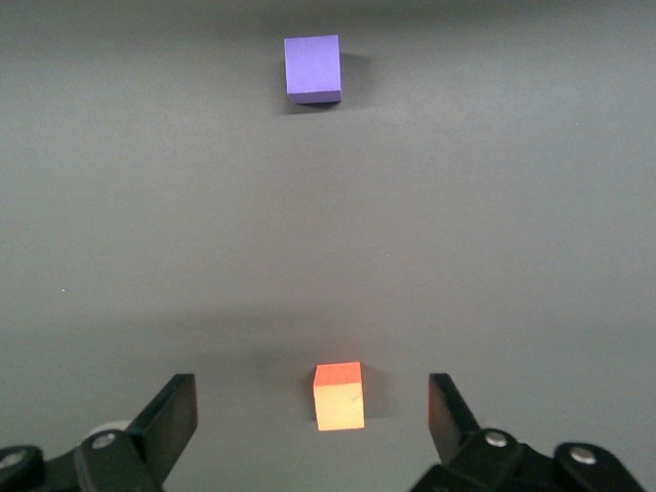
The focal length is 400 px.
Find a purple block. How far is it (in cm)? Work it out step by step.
Pixel: (311, 56)
Endpoints: (311, 37), (314, 102)
Span in the image = √((314 - 311)² + (102 - 37)²) = 65 px
Physical span ≈ 7.1 cm
Distance = focal length · physical span / span in the image = 400 · 7.1 / 65 = 43.7 cm
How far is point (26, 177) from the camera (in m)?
0.544
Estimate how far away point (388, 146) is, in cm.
50.9
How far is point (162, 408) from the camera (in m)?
0.126
